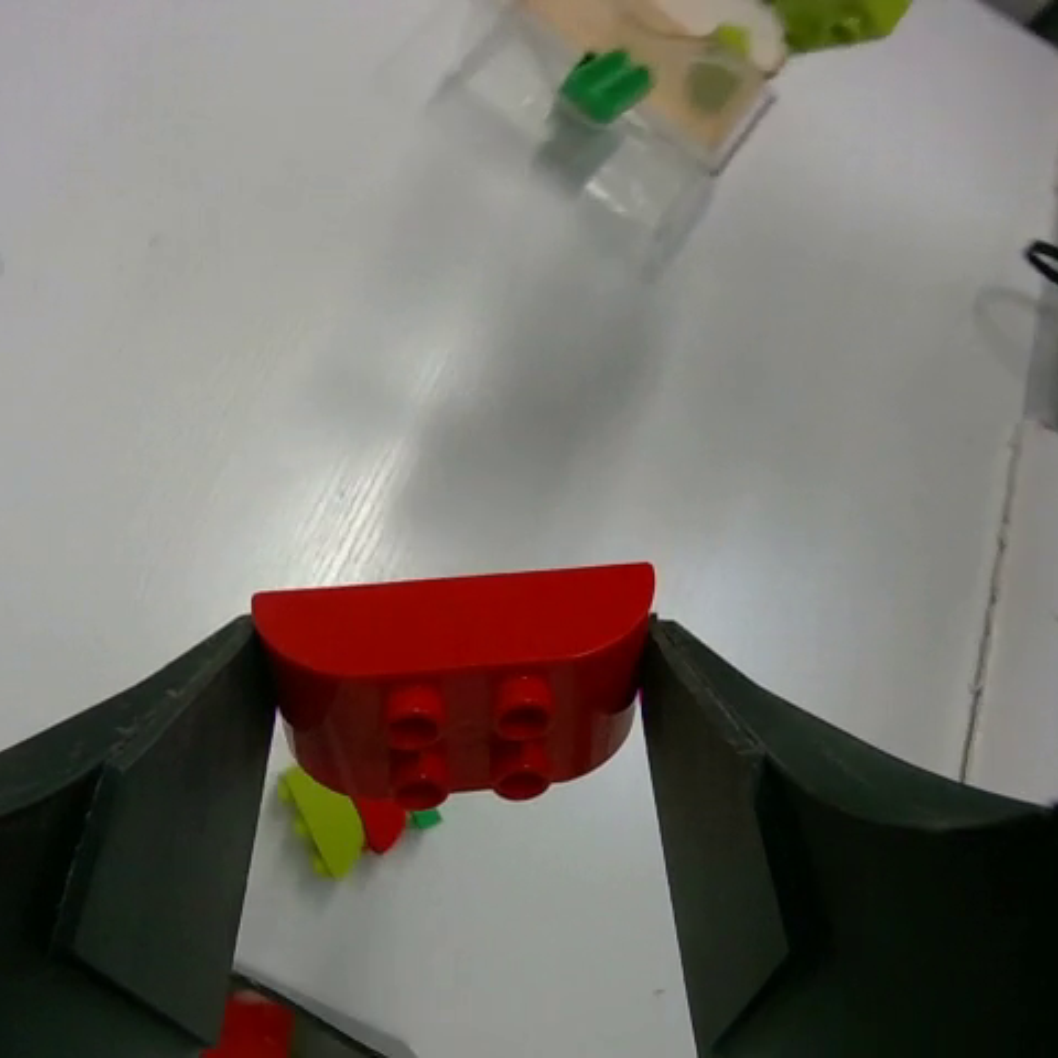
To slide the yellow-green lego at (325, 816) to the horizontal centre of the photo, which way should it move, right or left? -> right
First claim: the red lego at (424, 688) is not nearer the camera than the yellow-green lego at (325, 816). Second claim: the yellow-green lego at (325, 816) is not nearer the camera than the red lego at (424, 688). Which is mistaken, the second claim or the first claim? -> the first claim
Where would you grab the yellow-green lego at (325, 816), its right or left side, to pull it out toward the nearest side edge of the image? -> left
